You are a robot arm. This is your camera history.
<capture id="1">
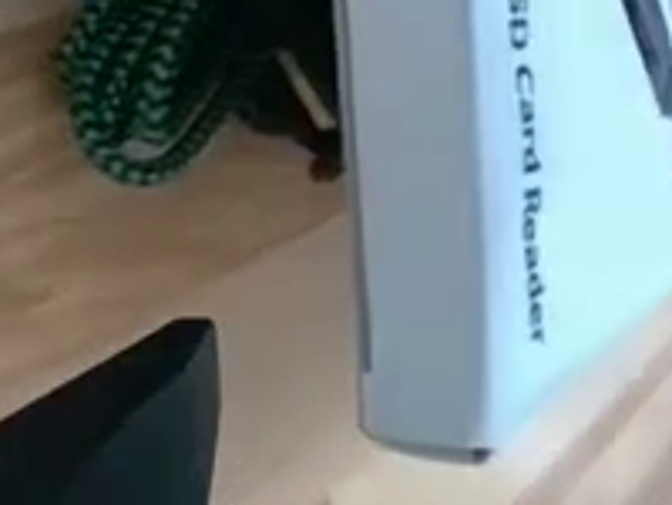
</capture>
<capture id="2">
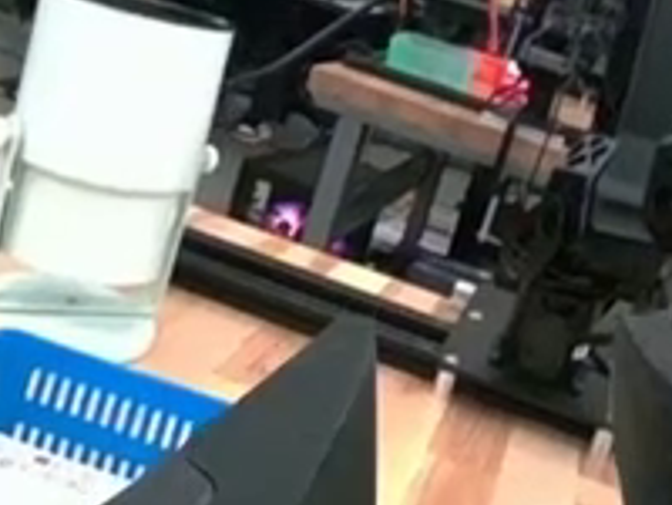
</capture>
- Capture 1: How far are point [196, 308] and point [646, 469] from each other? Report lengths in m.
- 0.162 metres
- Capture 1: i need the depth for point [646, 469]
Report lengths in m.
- 0.290 metres
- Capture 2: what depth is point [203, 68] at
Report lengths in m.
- 0.595 metres
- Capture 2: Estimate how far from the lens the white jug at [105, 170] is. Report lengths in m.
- 0.594 metres
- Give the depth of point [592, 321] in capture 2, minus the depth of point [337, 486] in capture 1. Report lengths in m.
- 0.511 metres
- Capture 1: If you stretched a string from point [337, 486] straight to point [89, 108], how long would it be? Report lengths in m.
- 0.090 metres
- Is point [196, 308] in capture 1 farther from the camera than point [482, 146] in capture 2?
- no
